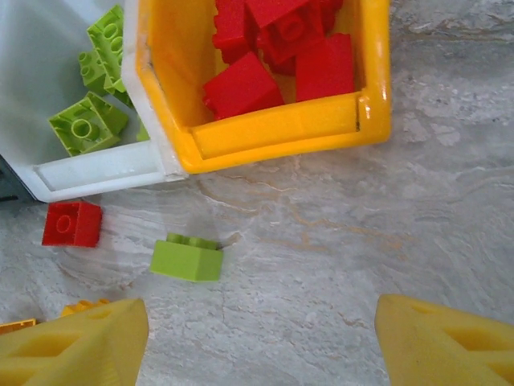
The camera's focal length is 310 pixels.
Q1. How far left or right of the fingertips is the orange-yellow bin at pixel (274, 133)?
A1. For the orange-yellow bin at pixel (274, 133): 0.8 cm right.

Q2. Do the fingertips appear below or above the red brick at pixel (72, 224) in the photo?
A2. The fingertips appear below the red brick at pixel (72, 224) in the photo.

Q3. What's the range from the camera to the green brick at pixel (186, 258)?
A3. Looks like 17.8 cm.

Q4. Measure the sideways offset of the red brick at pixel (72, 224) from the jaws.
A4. 13.5 cm left or so.

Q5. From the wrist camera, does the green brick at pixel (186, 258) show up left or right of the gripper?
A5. Left, judging by the image.

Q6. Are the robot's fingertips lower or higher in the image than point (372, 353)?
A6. In the image, the robot's fingertips appear higher than point (372, 353).

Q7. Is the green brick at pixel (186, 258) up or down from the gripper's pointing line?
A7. To aim directly at the green brick at pixel (186, 258), the end effector must shift, in its own frame, down.

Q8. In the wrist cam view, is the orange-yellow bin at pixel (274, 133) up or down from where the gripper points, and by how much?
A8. Offset is 2.9 cm up.

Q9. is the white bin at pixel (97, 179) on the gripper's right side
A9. no

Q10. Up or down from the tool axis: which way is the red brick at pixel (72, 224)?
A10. For pointing at the red brick at pixel (72, 224), the required vertical shift in the gripper's frame is down.

